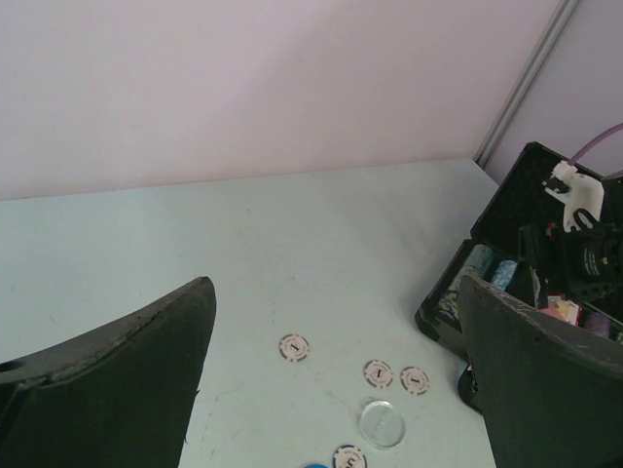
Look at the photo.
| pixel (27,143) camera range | 0.609 m |
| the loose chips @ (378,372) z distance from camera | 0.563 m |
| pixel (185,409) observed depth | 0.122 m |
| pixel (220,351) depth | 0.544 m |
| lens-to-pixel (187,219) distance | 0.690 m |
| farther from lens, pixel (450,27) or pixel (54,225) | pixel (450,27) |
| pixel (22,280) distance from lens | 0.563 m |
